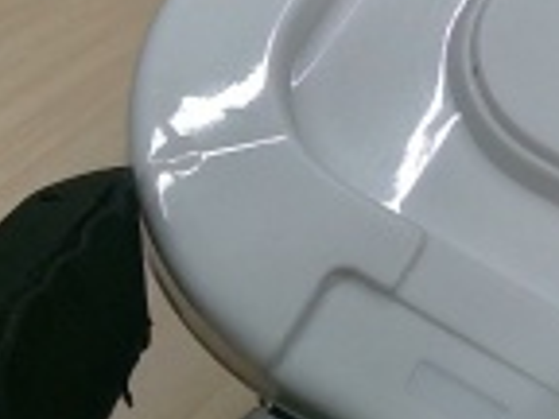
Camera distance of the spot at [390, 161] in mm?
109

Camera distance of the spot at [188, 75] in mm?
103

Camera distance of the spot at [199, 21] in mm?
107

